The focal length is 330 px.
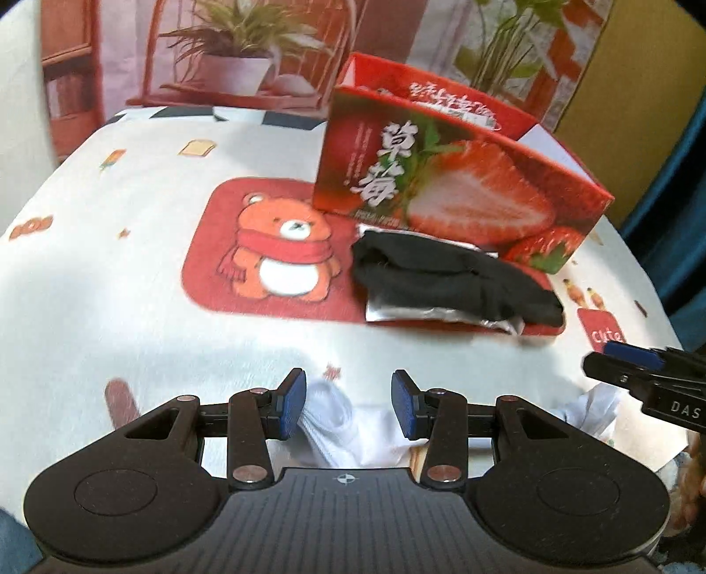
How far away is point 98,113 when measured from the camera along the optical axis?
0.50 metres

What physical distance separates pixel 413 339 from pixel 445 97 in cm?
36.3

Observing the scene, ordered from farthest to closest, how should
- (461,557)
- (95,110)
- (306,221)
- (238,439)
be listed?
(95,110), (306,221), (238,439), (461,557)

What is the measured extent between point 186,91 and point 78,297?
555 mm

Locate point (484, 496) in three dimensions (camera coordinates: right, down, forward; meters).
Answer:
(0.025, 0.037, 0.049)

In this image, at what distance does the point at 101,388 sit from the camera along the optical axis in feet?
0.53

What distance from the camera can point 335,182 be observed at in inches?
11.30

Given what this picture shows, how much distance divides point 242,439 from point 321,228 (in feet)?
0.81

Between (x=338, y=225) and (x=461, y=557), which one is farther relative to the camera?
(x=338, y=225)

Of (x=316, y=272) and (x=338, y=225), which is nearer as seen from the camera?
(x=316, y=272)

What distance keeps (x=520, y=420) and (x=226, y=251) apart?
0.24 meters

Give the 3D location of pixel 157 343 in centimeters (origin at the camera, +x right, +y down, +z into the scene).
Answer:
(-12.9, 3.1, 19.4)

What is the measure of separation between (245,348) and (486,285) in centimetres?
19.4

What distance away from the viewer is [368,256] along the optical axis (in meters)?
0.24

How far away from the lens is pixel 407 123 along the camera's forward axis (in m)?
0.24

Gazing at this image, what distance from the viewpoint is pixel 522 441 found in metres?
0.07

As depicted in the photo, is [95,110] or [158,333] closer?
[158,333]

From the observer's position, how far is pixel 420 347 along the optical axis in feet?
0.79

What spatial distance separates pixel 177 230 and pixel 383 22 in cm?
53.1

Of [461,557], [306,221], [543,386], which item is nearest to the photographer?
[461,557]

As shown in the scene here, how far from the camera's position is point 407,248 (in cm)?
25.6

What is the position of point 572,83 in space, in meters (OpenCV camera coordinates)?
(0.505, -0.480, 0.492)

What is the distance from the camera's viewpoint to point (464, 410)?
87 mm
